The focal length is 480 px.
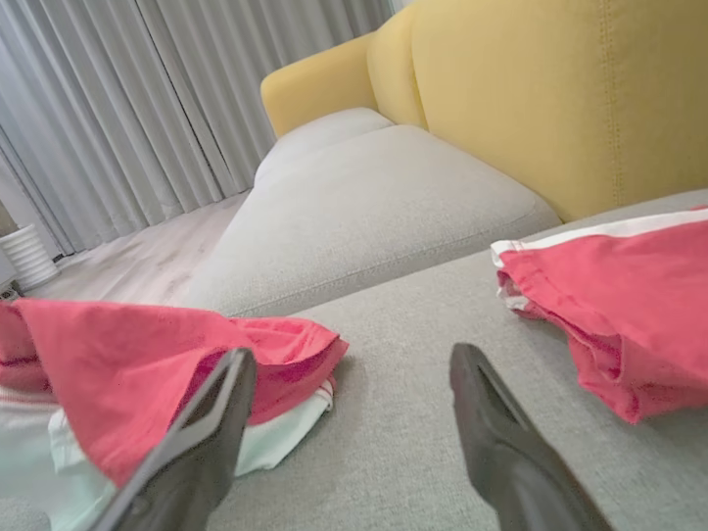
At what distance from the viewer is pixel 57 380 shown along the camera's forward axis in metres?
0.24

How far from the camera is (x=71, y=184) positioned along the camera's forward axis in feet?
11.72

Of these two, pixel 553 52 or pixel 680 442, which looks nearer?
pixel 680 442

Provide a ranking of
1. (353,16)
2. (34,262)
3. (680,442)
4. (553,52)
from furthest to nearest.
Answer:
(353,16) > (34,262) > (553,52) > (680,442)

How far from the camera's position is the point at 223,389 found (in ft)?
0.31

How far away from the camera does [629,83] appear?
529mm

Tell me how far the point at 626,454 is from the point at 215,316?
22.5cm

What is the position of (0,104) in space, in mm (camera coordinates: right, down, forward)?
(-2440, -1111, 3378)

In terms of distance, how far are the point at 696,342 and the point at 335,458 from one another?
0.564 ft

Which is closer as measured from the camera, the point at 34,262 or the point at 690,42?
the point at 690,42

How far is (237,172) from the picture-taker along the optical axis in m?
3.65

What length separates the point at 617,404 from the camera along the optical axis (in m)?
0.20

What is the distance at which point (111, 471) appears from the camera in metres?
0.21

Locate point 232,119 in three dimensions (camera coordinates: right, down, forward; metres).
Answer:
(-0.857, -1.022, 3.528)

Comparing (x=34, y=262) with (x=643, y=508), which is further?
(x=34, y=262)

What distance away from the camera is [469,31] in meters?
0.90

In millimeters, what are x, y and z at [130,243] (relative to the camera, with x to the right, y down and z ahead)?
(-1524, -147, 3301)

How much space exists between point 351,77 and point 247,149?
1.21 meters

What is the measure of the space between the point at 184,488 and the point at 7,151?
4.28 metres

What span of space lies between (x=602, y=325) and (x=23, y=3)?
13.514 ft

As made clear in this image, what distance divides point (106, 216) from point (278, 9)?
6.280 feet

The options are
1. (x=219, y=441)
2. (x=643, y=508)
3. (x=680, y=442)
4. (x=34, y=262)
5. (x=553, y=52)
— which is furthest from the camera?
(x=34, y=262)

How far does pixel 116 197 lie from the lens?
362.9 cm
